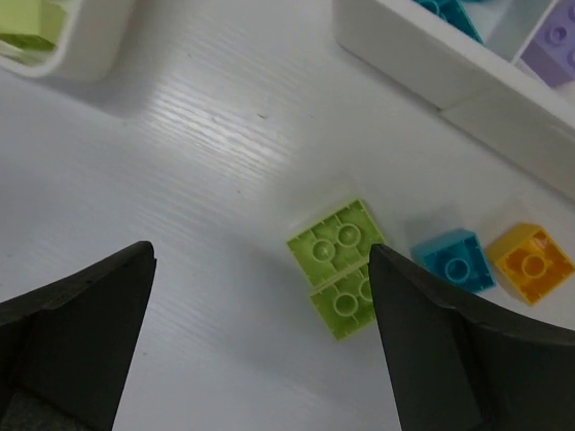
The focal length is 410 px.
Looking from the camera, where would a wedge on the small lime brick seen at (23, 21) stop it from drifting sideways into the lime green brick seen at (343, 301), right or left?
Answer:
right
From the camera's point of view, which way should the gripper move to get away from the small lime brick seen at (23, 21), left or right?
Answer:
right
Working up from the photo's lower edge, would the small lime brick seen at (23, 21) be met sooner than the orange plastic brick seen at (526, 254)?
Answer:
no
